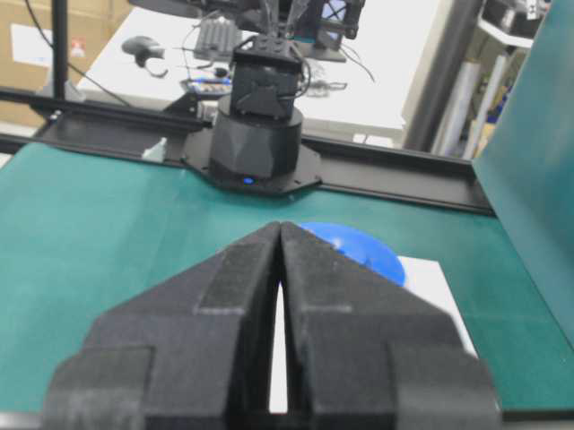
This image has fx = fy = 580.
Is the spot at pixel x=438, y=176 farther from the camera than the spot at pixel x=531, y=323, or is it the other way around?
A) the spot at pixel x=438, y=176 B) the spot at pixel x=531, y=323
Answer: A
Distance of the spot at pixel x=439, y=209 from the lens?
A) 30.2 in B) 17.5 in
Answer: A
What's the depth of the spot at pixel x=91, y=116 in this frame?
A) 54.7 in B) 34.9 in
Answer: B
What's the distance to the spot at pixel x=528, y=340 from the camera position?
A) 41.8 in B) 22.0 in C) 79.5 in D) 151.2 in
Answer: B
